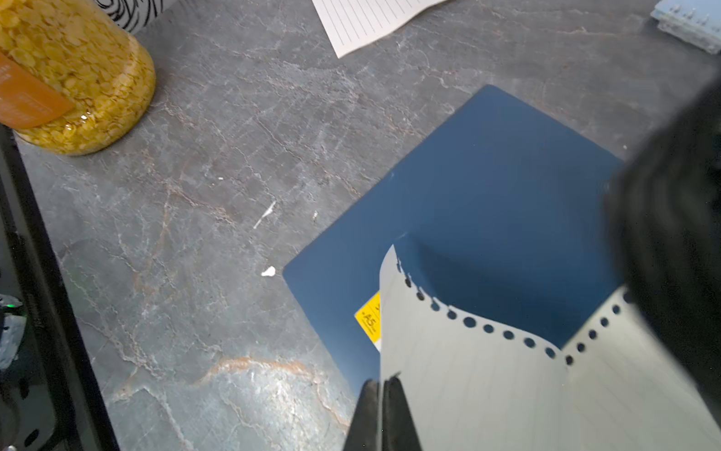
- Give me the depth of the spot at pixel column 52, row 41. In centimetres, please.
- 25.4 cm.
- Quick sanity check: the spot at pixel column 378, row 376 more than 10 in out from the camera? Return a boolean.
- False
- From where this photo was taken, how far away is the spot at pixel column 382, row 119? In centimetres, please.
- 25.0 cm.
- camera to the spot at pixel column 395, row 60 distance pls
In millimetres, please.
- 269 mm.
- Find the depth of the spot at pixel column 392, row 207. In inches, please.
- 8.4 in.
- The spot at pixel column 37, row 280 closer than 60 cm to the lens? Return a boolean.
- True
